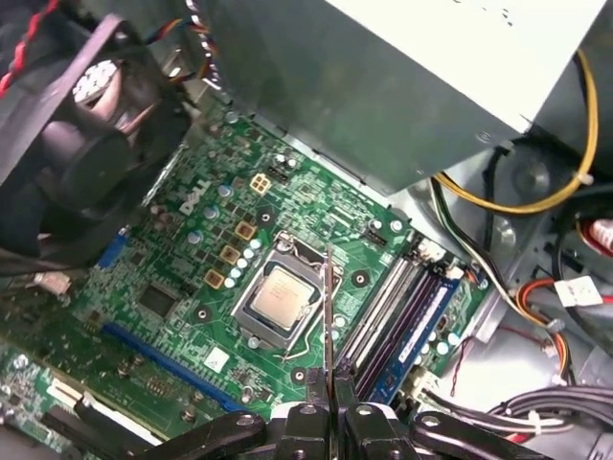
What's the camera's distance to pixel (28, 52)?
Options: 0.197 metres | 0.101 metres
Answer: 0.101 metres
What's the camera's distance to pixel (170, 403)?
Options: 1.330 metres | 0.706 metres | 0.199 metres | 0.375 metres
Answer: 0.199 metres
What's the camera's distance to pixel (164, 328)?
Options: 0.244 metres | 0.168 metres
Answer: 0.244 metres
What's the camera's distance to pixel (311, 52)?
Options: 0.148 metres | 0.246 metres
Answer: 0.148 metres
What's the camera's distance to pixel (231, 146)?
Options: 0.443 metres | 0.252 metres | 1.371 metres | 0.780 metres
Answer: 0.252 metres
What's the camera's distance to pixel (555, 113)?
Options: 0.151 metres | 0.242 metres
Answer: 0.242 metres
